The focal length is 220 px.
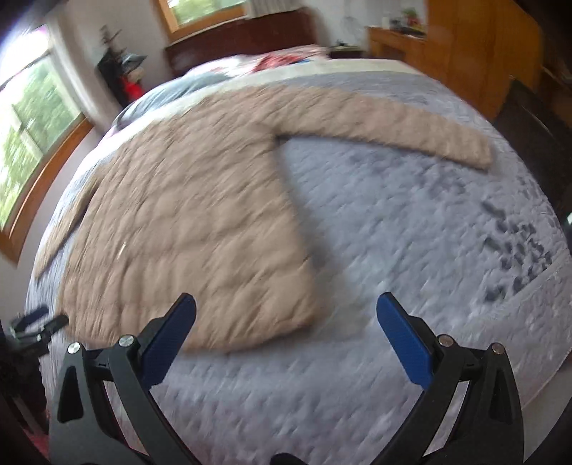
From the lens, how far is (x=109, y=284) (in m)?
0.226

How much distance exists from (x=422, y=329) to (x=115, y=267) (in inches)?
13.56

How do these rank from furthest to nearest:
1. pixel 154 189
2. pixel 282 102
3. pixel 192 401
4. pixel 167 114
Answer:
pixel 167 114, pixel 282 102, pixel 154 189, pixel 192 401

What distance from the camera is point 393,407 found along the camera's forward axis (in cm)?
13.1

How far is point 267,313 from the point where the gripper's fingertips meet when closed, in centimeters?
5.7

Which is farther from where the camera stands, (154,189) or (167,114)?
(167,114)

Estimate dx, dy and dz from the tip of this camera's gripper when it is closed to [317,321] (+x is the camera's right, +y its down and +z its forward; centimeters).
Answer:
(2.7, 4.2, 5.9)

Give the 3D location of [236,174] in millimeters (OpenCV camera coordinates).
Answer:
(-66, -81, 278)

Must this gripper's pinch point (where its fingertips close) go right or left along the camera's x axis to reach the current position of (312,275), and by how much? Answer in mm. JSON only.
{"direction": "right", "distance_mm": 24}

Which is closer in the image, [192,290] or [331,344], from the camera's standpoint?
[331,344]

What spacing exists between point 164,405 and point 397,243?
31.3 centimetres

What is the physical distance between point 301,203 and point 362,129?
0.163 m

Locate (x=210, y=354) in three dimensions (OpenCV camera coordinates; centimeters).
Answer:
(-7.7, 11.9, 18.7)

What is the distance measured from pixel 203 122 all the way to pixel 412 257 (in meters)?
0.452

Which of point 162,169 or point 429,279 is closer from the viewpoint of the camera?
point 429,279

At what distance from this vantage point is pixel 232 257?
0.699 feet

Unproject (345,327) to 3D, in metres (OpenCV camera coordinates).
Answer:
(0.053, 0.083, 0.180)

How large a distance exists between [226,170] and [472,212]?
13.28 inches

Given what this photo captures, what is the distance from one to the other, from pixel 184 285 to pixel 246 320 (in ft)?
0.275

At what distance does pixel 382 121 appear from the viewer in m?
0.297

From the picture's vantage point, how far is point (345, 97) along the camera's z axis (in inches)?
13.75

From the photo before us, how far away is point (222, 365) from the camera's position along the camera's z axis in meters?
0.179

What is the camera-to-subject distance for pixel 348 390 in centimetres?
15.0

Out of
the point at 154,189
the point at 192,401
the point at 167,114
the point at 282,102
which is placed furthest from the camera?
the point at 167,114

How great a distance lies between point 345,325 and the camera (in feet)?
0.594

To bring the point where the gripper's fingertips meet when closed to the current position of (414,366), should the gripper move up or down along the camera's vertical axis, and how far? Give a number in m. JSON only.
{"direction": "down", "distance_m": 0.018}

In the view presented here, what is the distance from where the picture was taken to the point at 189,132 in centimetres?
39.0
